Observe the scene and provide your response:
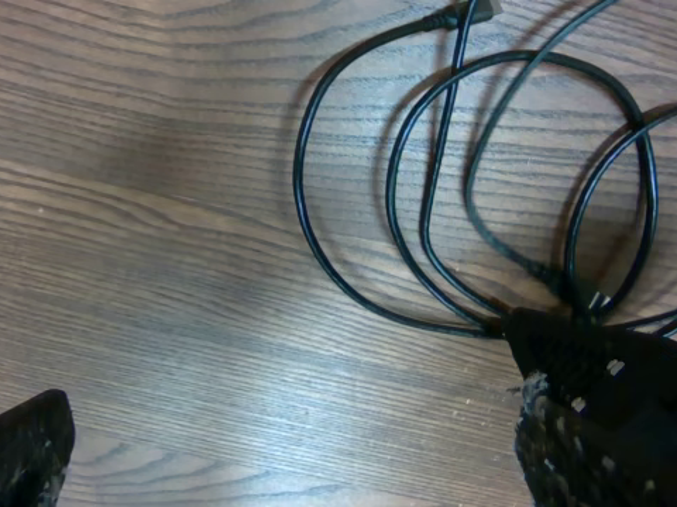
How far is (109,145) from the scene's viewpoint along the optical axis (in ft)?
0.75

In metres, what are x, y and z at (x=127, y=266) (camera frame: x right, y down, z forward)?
(-0.119, 0.008, 0.248)

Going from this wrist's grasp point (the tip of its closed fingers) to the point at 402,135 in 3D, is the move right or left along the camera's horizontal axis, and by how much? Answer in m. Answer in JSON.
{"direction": "right", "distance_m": 0.041}

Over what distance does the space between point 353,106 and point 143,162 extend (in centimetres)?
11.4

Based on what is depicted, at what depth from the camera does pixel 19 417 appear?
74 millimetres

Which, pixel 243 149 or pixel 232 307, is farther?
pixel 232 307

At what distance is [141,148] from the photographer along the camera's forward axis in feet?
0.76

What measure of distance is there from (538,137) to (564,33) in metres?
0.05

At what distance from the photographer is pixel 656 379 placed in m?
0.18

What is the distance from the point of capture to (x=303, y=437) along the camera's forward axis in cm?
28.9

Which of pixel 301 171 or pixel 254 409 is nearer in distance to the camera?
pixel 301 171

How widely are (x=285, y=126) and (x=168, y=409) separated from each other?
0.606 feet

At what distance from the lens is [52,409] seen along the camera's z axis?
0.275 feet

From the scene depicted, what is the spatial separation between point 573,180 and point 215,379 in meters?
0.23

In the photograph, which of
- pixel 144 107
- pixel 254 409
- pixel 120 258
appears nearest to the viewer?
pixel 144 107

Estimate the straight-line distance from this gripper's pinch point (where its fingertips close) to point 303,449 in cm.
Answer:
21.8

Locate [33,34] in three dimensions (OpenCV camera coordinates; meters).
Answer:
(-0.151, -0.108, 0.212)

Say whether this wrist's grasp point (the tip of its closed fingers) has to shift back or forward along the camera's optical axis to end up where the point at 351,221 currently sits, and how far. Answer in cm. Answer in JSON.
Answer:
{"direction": "forward", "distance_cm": 15.8}

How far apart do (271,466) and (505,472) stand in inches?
6.06

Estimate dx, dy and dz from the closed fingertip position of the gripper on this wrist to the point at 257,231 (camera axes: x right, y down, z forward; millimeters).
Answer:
(-36, -46, 155)

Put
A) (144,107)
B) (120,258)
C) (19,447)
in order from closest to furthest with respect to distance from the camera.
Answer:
(19,447) < (144,107) < (120,258)

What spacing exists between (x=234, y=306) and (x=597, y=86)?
0.23m

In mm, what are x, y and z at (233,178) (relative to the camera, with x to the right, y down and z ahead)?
(-56, -40, 240)

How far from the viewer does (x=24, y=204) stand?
23.4 centimetres

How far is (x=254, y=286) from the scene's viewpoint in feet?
0.85

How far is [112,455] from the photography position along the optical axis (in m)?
0.28
